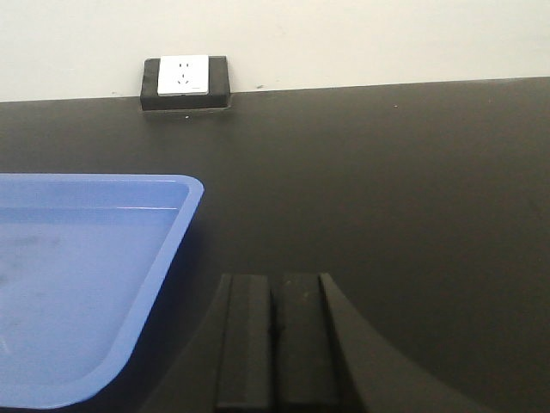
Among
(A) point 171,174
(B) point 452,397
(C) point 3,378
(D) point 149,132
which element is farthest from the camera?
(D) point 149,132

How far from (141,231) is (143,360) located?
15.3 centimetres

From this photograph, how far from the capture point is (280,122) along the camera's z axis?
0.66 m

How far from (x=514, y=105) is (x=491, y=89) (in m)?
0.08

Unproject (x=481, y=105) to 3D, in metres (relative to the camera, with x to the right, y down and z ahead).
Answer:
(0.332, -0.141, 0.691)

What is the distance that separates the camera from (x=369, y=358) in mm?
77

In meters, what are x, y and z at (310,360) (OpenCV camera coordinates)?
(0.007, 0.033, 0.083)

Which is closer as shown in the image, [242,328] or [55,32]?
[242,328]

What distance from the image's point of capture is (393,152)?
0.55 m

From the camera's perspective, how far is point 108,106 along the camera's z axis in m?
0.76

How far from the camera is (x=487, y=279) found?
34.1 cm

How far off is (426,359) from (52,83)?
2.605 ft

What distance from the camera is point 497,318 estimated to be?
306 mm

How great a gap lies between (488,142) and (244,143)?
1.077ft

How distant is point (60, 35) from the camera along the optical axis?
75.8 centimetres

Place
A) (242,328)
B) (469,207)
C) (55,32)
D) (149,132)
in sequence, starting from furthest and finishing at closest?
(55,32), (149,132), (469,207), (242,328)

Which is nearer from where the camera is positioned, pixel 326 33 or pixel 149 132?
pixel 149 132

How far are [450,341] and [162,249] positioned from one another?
218 millimetres

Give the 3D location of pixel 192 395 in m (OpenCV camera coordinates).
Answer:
(-0.014, 0.033, 0.069)

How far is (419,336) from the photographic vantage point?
0.29 metres

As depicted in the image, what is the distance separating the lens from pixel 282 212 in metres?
0.44

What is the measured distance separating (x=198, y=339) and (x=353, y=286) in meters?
0.27

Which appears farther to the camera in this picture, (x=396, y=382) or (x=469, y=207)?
(x=469, y=207)
